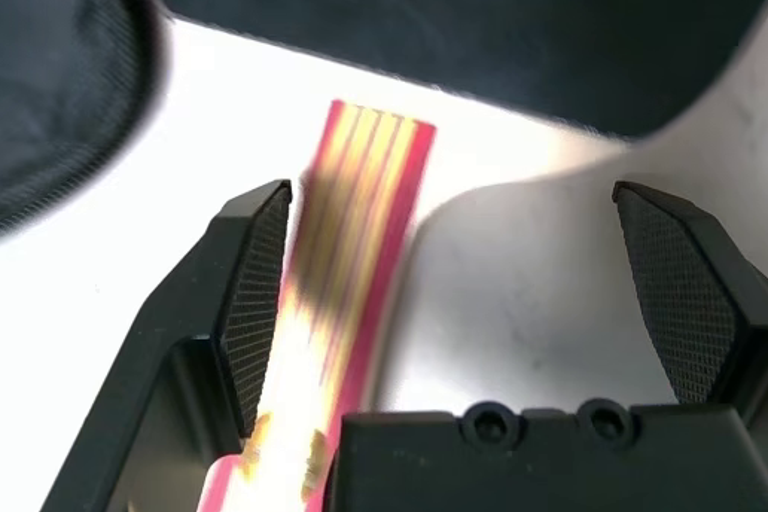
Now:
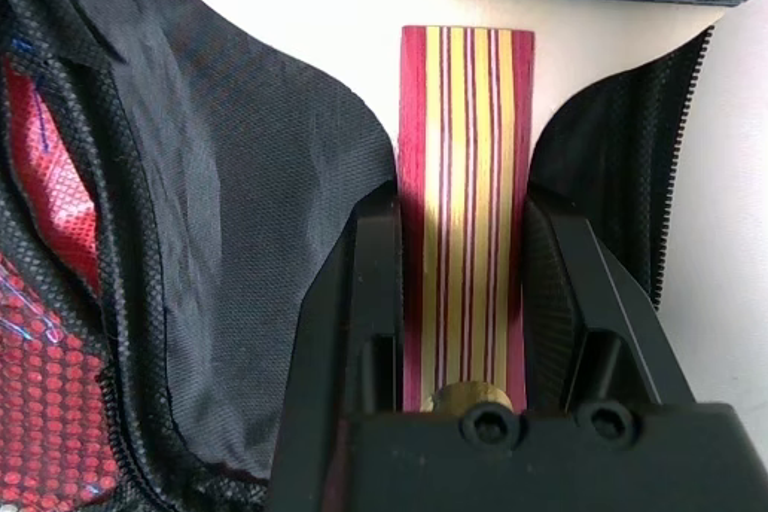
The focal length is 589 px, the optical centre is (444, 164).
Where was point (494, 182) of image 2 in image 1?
moved
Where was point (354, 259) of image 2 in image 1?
on the gripper
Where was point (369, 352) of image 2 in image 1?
on the gripper
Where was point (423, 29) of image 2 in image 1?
moved
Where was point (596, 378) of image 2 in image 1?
on the gripper
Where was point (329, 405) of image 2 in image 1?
on the gripper
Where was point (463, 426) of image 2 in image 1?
on the gripper
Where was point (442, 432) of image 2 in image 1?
on the gripper
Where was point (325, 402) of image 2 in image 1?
on the gripper
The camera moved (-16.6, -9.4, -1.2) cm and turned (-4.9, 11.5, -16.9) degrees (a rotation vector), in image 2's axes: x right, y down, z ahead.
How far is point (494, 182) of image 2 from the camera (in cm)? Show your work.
Same point in image 1: it moved, so can't triangulate
Depth by eye ≈ 11.2 cm
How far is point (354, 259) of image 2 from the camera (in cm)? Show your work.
Same point in image 1: it moves with the camera, so can't triangulate
Depth by eye ≈ 9.4 cm
